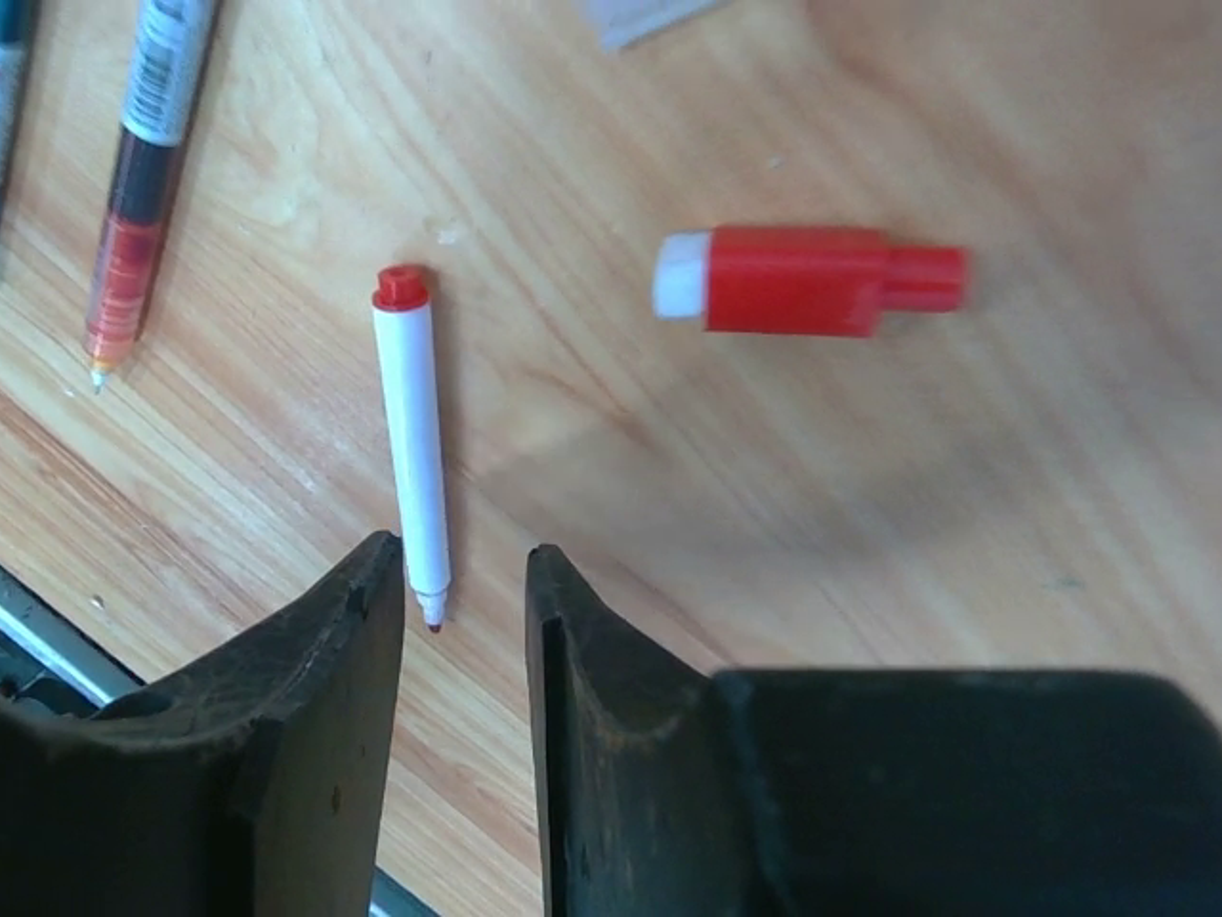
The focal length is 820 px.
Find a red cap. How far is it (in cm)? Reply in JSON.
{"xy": [789, 281], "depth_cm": 11.2}
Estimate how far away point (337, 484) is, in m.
0.179
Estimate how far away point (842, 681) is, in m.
0.035
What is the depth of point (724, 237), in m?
0.117
